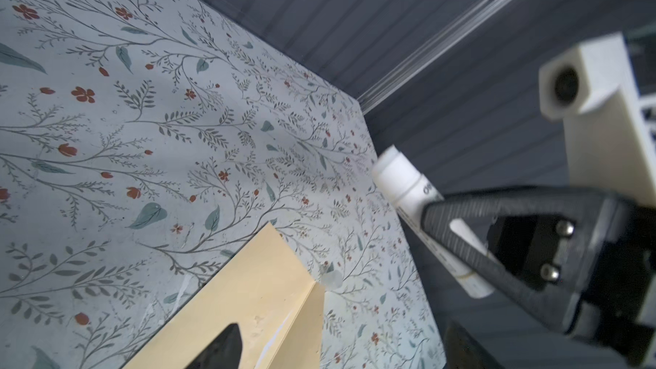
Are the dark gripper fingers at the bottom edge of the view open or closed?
Open
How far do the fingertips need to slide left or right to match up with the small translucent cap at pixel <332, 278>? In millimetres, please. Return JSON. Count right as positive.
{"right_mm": -13}
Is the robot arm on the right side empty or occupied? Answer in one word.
Occupied
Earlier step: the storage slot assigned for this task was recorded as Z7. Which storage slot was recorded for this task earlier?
Slot Z7
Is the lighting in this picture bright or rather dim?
Rather dim
